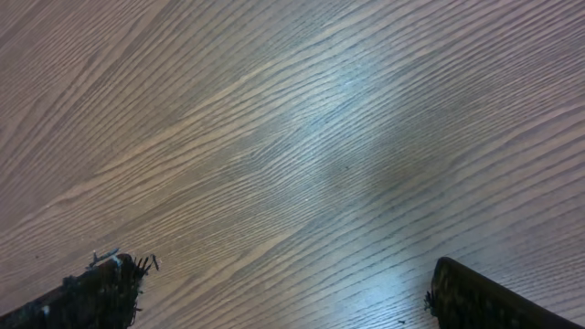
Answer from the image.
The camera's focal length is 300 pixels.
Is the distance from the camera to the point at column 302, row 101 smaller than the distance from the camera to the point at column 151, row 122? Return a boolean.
true
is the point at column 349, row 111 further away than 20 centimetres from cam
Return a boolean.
true
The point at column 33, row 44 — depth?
36.5 centimetres
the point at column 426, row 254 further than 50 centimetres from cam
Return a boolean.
false
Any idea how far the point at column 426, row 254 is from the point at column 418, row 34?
20.3 centimetres
